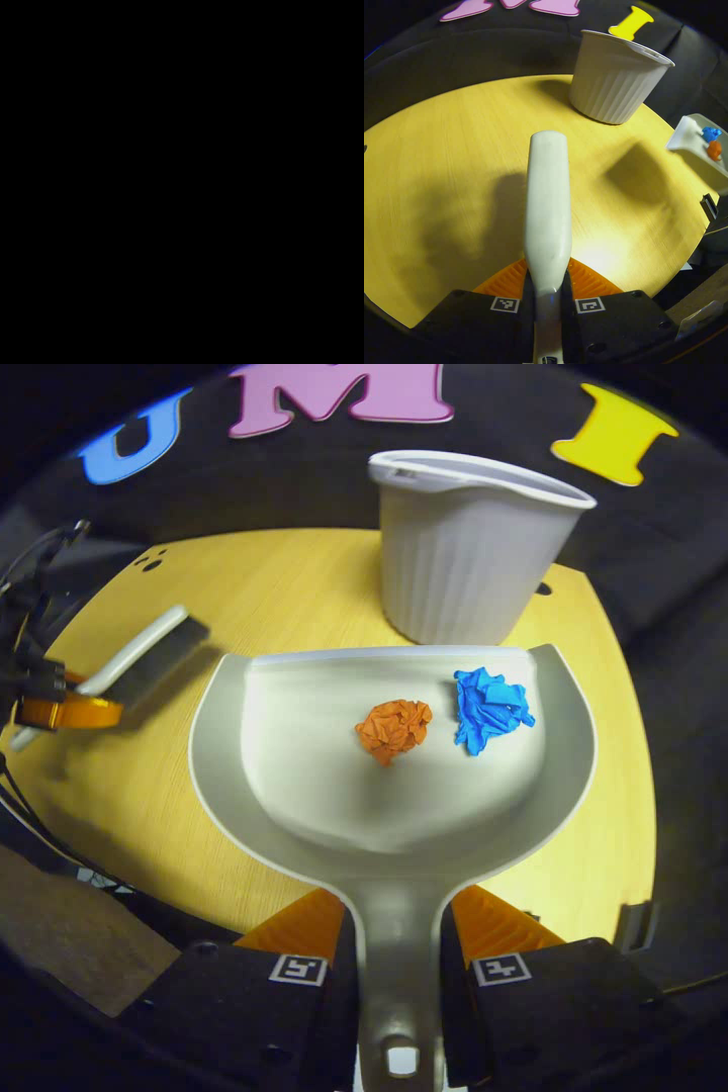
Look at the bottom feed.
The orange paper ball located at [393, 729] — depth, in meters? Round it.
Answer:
0.18 meters
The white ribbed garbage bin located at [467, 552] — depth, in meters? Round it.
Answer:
0.19 meters
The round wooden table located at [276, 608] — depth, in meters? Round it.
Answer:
0.33 meters
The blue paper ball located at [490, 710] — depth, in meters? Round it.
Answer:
0.18 meters
